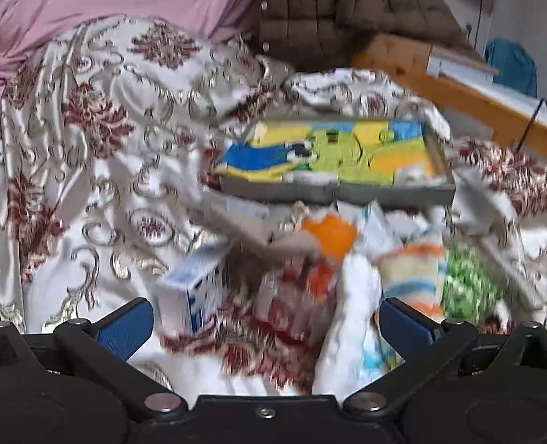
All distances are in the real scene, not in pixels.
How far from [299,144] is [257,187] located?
186 mm

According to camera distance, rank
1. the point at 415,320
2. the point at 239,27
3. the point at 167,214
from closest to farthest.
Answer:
the point at 415,320, the point at 167,214, the point at 239,27

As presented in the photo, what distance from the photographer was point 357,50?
895mm

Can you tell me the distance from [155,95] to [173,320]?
0.498 meters

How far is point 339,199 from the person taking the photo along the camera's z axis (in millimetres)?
499

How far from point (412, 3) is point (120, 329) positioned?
1.097m

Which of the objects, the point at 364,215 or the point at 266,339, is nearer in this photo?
the point at 266,339

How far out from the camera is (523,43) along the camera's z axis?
210.3cm

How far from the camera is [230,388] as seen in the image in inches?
9.62

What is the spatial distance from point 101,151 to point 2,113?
223 millimetres

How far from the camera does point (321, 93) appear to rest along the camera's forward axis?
831 millimetres

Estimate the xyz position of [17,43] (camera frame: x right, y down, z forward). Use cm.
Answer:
(-66.2, -46.0, 64.0)

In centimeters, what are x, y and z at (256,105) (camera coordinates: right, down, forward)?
(-3.9, -26.9, 78.1)

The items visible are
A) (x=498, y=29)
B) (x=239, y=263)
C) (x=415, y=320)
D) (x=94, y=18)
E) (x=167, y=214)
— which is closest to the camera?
(x=415, y=320)

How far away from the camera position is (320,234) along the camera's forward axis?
37.0 centimetres

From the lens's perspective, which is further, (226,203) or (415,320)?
(226,203)

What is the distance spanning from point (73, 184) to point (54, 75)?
341 mm

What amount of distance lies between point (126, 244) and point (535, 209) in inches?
23.50

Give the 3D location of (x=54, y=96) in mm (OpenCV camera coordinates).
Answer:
(-419, -240, 545)

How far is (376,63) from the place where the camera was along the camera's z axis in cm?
83.9

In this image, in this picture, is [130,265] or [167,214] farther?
[167,214]

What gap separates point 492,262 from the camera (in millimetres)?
373

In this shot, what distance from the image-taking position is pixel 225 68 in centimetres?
76.2
